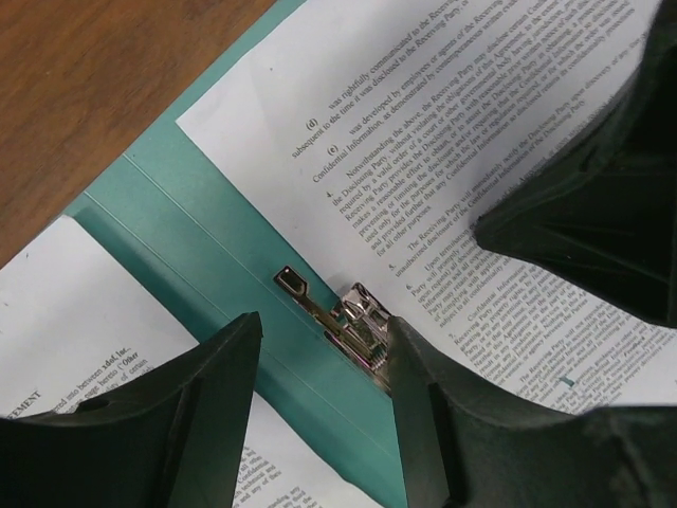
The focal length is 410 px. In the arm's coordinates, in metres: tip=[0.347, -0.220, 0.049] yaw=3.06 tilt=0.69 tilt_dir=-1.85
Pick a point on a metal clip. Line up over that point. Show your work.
Metal clip: pixel (355, 325)
Where the gripper would land: (314, 303)
Gap right in the image ~ 0.018 m
Gap up in the image ~ -0.011 m
Image right, in the arm's axes = (cos(yaw), sin(yaw)) = (cos(3.06), sin(3.06)) = (-0.997, 0.082)
Image up, in the arm's axes = (-sin(yaw), cos(yaw)) = (-0.082, -0.997)
Move = gap right * image right + gap up * image up = 0.018 * (-0.997, 0.082) + (-0.011) * (-0.082, -0.997) = (-0.017, 0.012) m
New position = tip + move = (0.347, -0.220) + (-0.017, 0.012) = (0.330, -0.208) m
Distance to move = sqrt((-0.017)**2 + 0.012**2) = 0.021 m
Lined up already (within 0.02 m)? 0.021 >= 0.02, so no
